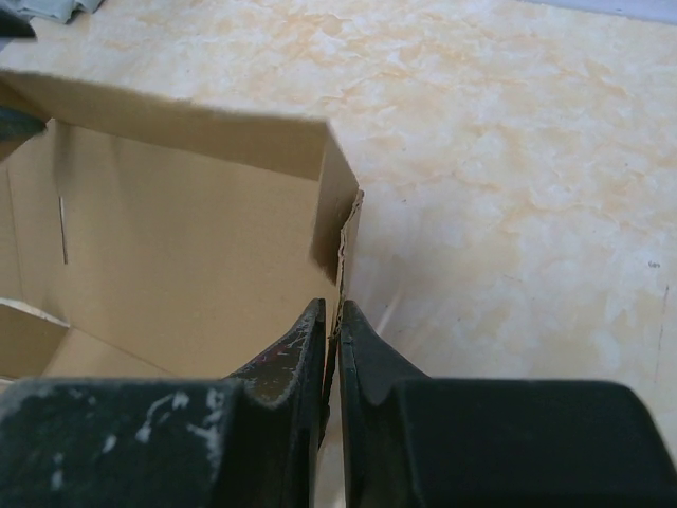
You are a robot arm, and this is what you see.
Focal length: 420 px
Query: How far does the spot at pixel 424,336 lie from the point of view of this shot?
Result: 299 millimeters
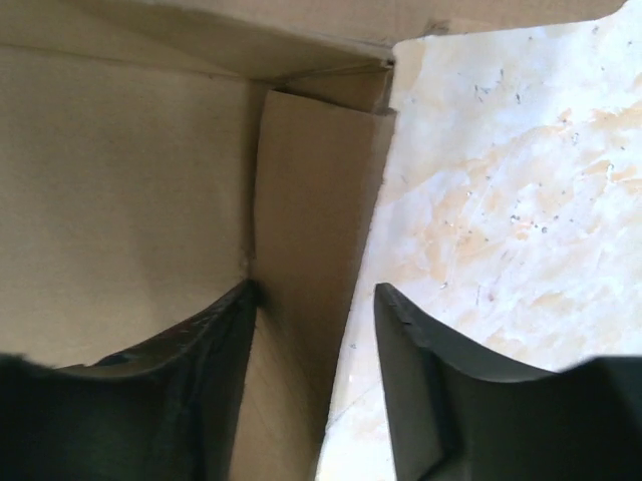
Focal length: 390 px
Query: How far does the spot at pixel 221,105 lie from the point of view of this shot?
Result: 121 millimeters
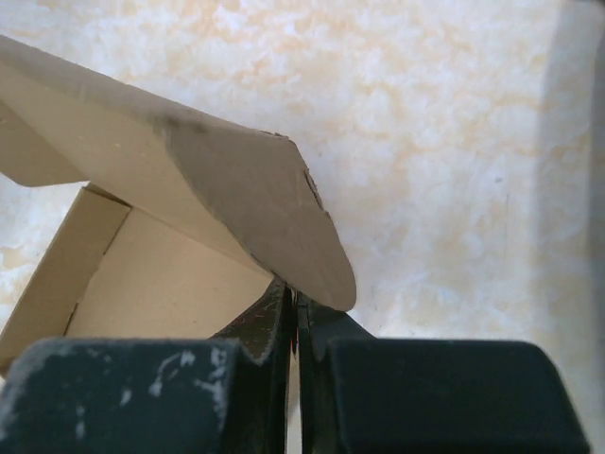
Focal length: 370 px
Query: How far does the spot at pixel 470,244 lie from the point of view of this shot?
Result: 357 millimeters
